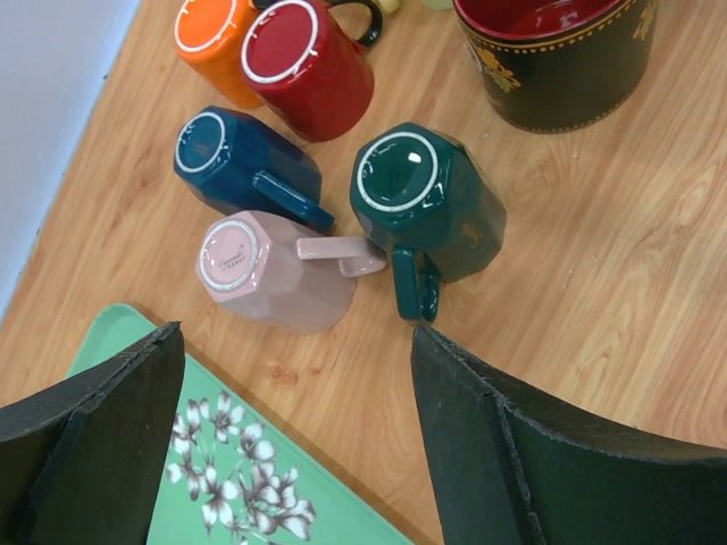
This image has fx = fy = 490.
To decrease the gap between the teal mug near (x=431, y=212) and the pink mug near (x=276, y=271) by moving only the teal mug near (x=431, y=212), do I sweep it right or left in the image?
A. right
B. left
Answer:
B
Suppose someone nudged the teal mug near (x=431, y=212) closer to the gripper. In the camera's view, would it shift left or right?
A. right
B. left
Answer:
B
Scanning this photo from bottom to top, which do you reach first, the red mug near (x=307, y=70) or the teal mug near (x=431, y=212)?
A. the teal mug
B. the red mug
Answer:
A
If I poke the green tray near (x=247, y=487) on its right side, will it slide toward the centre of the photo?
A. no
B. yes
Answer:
A
